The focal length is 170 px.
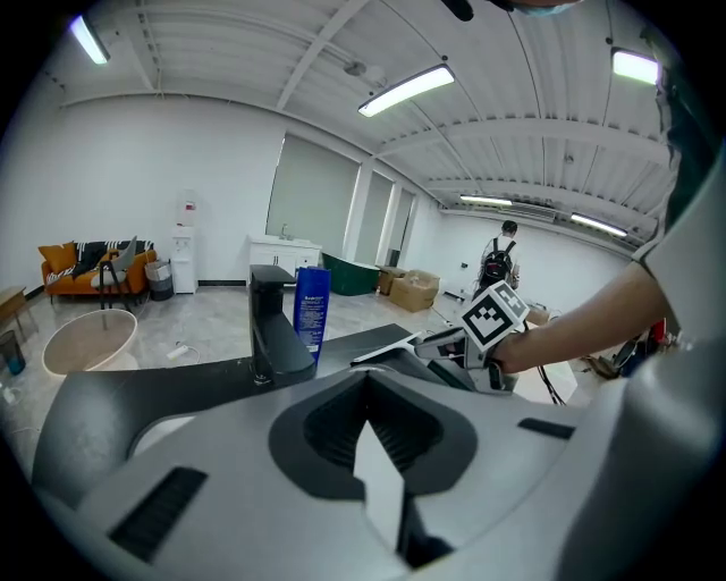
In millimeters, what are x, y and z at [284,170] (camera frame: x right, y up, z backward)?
(-1222, 1825, -2164)

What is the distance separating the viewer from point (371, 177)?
3.139m

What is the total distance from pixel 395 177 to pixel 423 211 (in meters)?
1.368

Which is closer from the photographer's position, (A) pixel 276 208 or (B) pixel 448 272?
(A) pixel 276 208

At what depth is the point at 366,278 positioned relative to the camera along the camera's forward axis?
10.172 ft

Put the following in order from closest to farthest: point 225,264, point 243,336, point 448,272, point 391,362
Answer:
point 391,362
point 243,336
point 225,264
point 448,272

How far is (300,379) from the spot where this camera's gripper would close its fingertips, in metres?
0.079

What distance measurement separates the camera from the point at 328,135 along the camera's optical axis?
228.5cm

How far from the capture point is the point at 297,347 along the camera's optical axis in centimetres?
16.6

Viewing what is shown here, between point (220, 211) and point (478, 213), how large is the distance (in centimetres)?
555.9

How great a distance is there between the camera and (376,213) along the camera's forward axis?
138.68 inches

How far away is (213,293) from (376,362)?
250.9 centimetres

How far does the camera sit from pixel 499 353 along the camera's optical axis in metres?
0.197

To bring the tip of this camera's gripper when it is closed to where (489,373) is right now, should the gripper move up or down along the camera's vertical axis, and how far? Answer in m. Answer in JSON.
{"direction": "down", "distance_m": 0.072}

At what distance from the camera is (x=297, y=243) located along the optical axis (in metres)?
2.220

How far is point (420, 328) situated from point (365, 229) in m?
2.305

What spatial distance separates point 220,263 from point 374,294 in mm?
2654

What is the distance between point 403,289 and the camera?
9.609 feet

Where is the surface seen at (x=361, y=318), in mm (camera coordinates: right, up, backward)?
(-40, -374, -2244)

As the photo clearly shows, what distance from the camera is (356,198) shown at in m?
3.065

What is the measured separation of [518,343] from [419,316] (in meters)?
2.718

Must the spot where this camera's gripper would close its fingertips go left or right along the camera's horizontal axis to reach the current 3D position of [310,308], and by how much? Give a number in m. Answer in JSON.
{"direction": "left", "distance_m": 0.093}

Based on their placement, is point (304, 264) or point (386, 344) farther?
point (304, 264)

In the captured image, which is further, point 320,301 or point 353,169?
point 353,169

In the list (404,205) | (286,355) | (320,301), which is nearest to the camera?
(286,355)

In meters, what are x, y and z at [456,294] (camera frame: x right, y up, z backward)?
(2.746, -0.130, -4.739)

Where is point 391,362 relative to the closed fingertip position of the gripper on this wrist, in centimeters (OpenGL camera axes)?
(5.0, -10.0, -23.3)
